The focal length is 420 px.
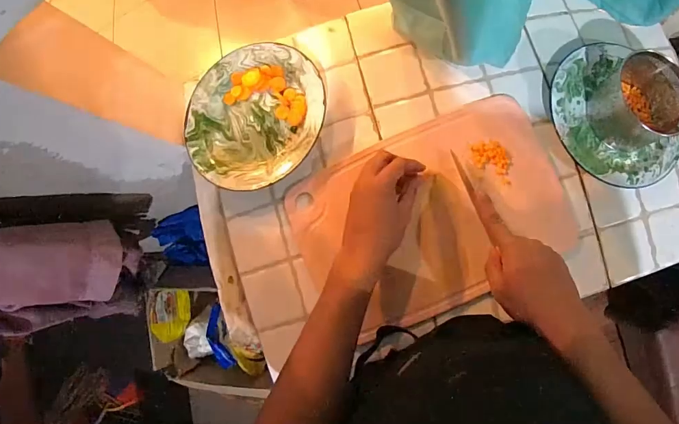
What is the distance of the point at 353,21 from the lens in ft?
1.923

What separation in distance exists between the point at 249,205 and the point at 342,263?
0.636 feet

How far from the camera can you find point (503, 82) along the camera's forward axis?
21.07 inches

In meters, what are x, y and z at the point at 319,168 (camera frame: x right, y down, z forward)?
(-0.028, -0.060, 0.574)

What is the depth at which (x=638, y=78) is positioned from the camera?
1.577ft

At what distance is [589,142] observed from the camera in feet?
1.645

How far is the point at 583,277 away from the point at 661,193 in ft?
0.581

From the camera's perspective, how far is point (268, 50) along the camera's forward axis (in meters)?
0.577

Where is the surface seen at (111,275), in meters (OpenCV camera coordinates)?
(-0.376, 0.091, 0.605)

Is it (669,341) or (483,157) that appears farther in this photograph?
(669,341)

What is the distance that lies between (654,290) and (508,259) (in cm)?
82.9

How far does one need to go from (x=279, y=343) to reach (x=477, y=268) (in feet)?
0.949

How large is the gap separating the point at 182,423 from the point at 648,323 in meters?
1.728

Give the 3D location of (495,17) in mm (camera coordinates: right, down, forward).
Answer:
(188, -256, 473)

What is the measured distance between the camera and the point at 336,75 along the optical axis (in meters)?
0.581

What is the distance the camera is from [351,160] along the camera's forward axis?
56.5cm

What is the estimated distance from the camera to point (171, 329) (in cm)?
93.5

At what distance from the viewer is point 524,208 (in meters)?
0.504

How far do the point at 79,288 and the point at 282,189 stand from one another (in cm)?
36.6
